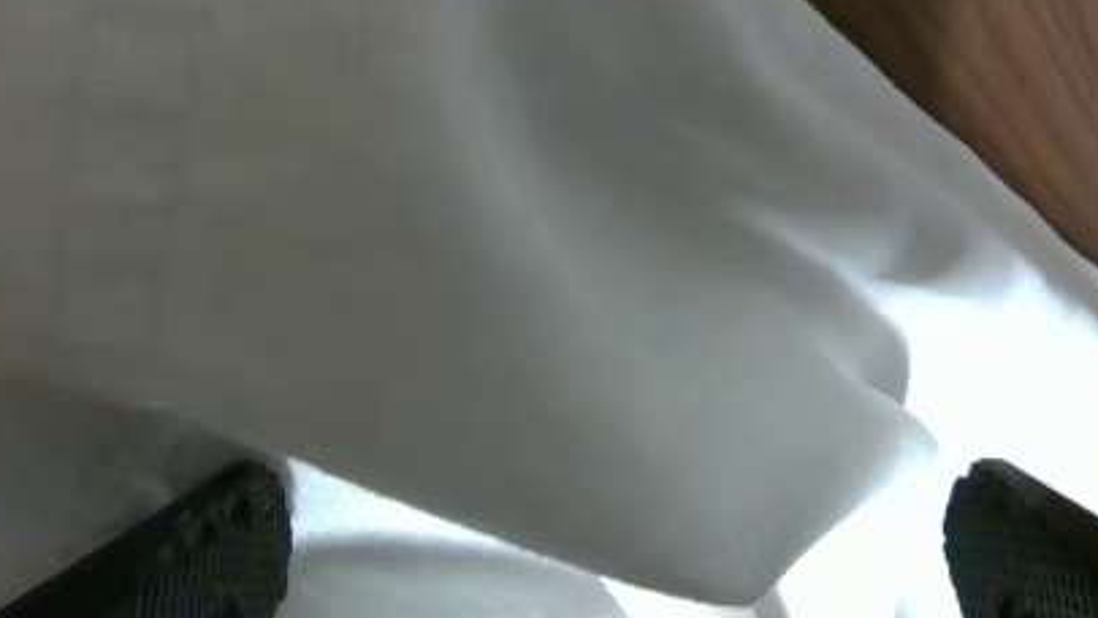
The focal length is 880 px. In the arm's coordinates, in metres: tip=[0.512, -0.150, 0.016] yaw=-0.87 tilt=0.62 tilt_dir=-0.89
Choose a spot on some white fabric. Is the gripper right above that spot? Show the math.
White fabric: pixel (337, 131)
Going straight down, the gripper lands at: (540, 432)
Gap right in the image ≈ -0.018 m
Gap up in the image ≈ 0.042 m
Image right, in the arm's axes = (cos(yaw), sin(yaw)) = (cos(-0.87), sin(-0.87)) = (0.645, -0.764)
Image up, in the arm's axes = (-sin(yaw), cos(yaw)) = (0.764, 0.645)
Move = gap right × image right + gap up × image up = -0.018 × (0.645, -0.764) + 0.042 × (0.764, 0.645) = (0.020, 0.041) m
Target = tip + move = (0.512, -0.150) + (0.020, 0.041) = (0.532, -0.109) m
Distance to move = √(0.020² + 0.041²) = 0.046 m
Lined up (within 0.02 m)? 0.046 ≥ 0.02, so no
